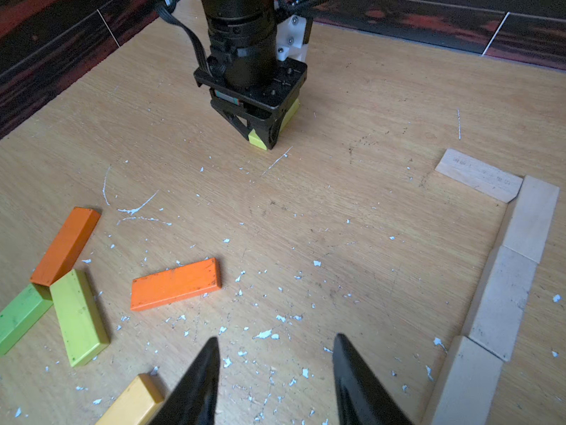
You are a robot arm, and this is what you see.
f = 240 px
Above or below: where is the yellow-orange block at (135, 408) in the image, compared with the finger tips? below
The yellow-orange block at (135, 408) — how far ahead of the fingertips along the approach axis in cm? 4.5 centimeters
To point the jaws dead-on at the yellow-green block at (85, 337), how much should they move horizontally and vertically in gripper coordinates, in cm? 17.7 centimeters left; 11.3 centimeters down
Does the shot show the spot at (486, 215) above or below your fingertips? above
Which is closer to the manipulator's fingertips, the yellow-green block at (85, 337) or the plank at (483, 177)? the yellow-green block
